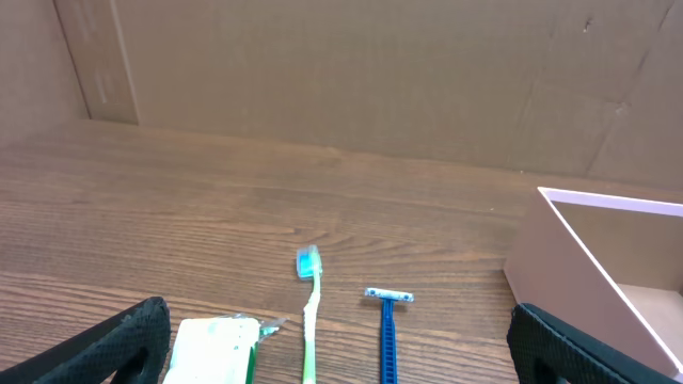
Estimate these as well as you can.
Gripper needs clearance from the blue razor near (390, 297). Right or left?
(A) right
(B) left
B
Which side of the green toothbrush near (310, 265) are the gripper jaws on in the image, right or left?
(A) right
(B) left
A
